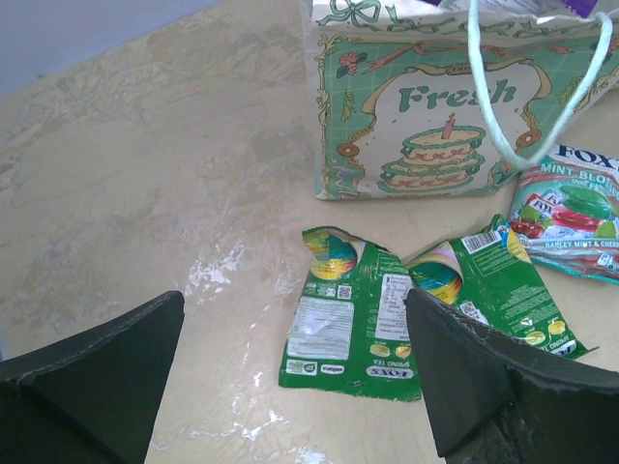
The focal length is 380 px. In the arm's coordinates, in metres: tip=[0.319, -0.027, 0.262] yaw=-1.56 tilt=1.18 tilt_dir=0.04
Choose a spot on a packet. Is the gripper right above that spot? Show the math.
Packet: at (349, 343)
Going straight down, the gripper lands at: (315, 340)
Offset right in the image ≈ 0.032 m
Offset up in the image ≈ -0.002 m
Image right, in the arm's axes = (cos(yaw), sin(yaw)) = (cos(-1.56), sin(-1.56)) = (0.011, -1.000)
Image up, in the arm's axes = (-sin(yaw), cos(yaw)) = (1.000, 0.011)
Move = offset right × image right + offset up × image up = 0.032 × (0.011, -1.000) + (-0.002) × (1.000, 0.011) = (-0.002, -0.032) m
Goal = tip + move = (0.319, -0.027) + (-0.002, -0.032) = (0.317, -0.059) m
Distance to move = √((-0.002)² + (-0.032)²) = 0.032 m
Lined up (within 0.02 m)? 0.032 ≥ 0.02, so no
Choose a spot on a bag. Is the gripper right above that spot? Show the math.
Bag: at (407, 126)
Going straight down, the gripper lands at: (315, 340)
Offset right in the image ≈ 0.074 m
Offset up in the image ≈ 0.144 m
Image right, in the arm's axes = (cos(yaw), sin(yaw)) = (cos(-1.56), sin(-1.56)) = (0.011, -1.000)
Image up, in the arm's axes = (-sin(yaw), cos(yaw)) = (1.000, 0.011)
Move = offset right × image right + offset up × image up = 0.074 × (0.011, -1.000) + 0.144 × (1.000, 0.011) = (0.145, -0.072) m
Goal = tip + move = (0.319, -0.027) + (0.145, -0.072) = (0.464, -0.099) m
Distance to move = √(0.145² + (-0.072)²) = 0.162 m
Lined up (within 0.02 m)? 0.162 ≥ 0.02, so no
